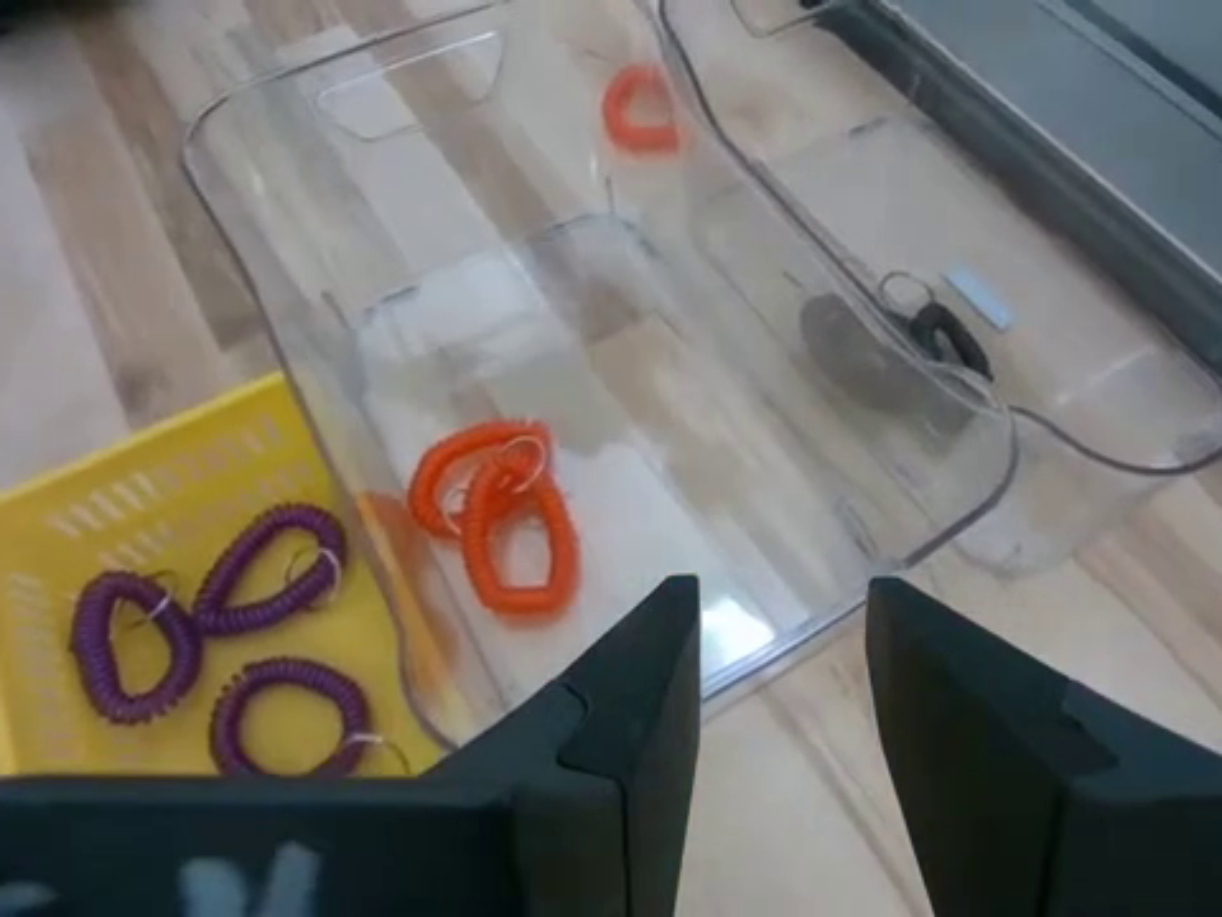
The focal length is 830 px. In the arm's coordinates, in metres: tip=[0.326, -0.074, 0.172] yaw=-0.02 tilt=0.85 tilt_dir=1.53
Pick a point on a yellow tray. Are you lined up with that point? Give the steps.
Yellow tray: pixel (42, 520)
Where the gripper would land, going straight down: (726, 789)
Offset right in the picture ≈ -0.224 m
Offset up in the picture ≈ 0.075 m
Picture right, in the arm's axes = (cos(yaw), sin(yaw)) = (cos(-0.02), sin(-0.02)) = (1.000, -0.020)
Picture up, in the arm's axes = (-sin(yaw), cos(yaw)) = (0.020, 1.000)
Move = offset right × picture right + offset up × picture up = -0.224 × (1.000, -0.020) + 0.075 × (0.020, 1.000) = (-0.223, 0.079) m
New position = tip + move = (0.326, -0.074) + (-0.223, 0.079) = (0.103, 0.005) m
Distance to move = √((-0.223)² + 0.079²) = 0.237 m
Lined up (within 0.02 m)? 0.237 ≥ 0.02, so no
